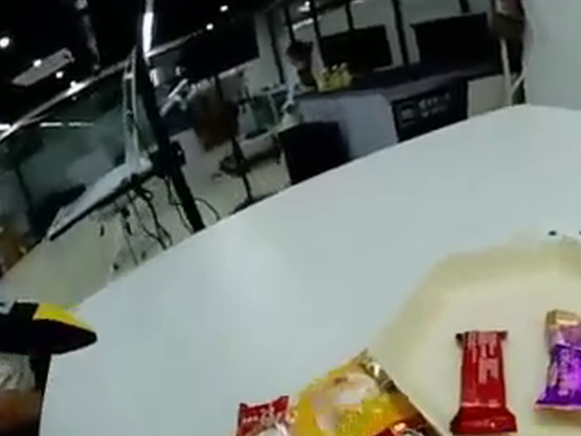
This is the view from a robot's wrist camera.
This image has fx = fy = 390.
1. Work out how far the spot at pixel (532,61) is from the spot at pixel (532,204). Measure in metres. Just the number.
2.27
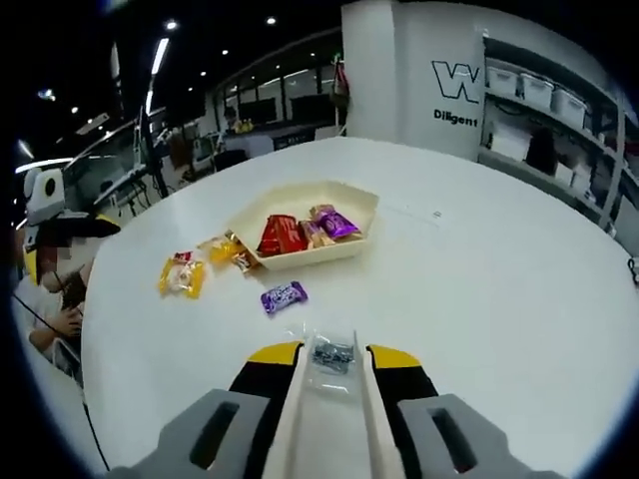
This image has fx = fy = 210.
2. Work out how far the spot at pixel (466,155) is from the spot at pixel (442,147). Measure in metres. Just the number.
0.30
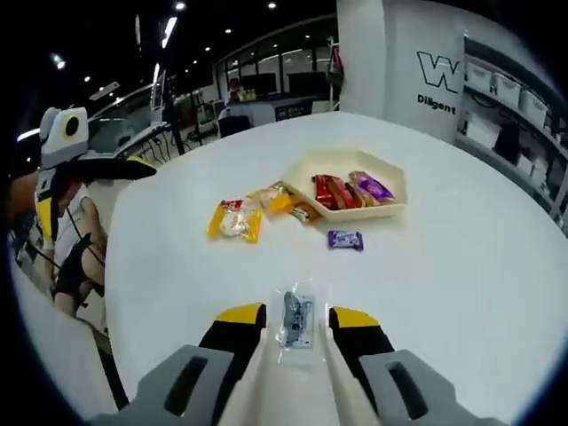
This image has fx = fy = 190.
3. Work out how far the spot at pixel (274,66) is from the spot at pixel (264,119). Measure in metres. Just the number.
2.56
